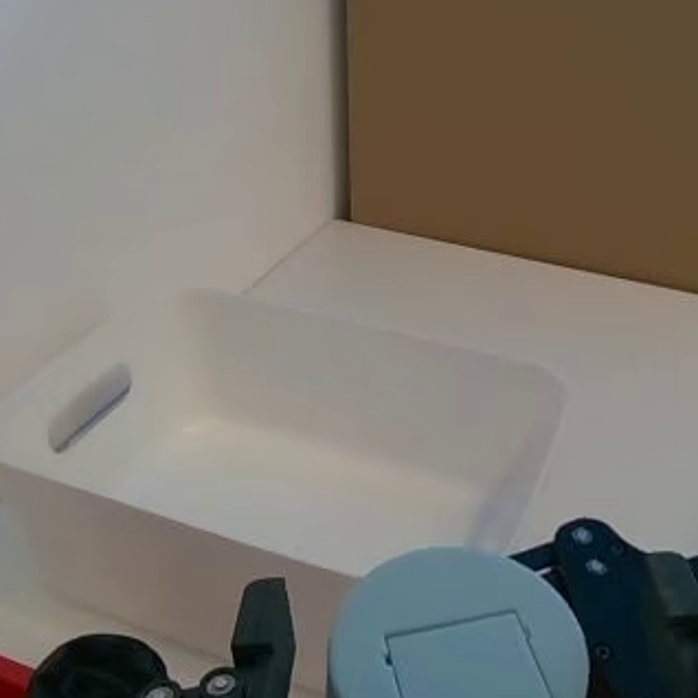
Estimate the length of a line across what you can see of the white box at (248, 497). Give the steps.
Real span: about 21.8 cm
Opposite edges: (208, 650), (298, 313)
Apparent span = sqrt((298 - 208)^2 + (650 - 313)^2) = 349 px
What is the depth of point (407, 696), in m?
0.160
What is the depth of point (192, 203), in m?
0.716
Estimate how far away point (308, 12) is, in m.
0.822
